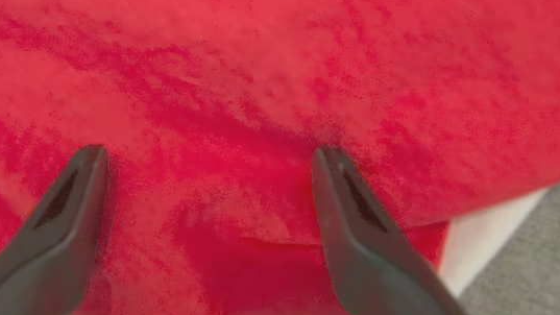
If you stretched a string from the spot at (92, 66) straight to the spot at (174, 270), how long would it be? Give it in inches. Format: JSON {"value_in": 1.9}
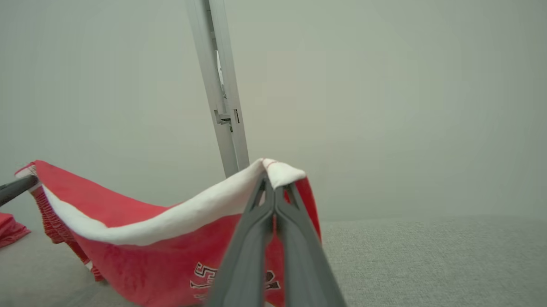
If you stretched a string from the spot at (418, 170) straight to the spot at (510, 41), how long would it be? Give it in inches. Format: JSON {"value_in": 12.7}
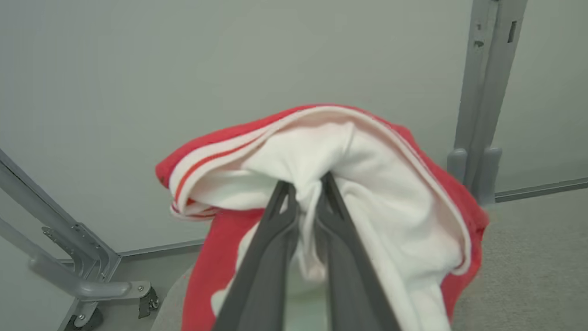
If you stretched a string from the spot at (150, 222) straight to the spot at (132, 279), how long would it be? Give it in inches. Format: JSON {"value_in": 8.6}
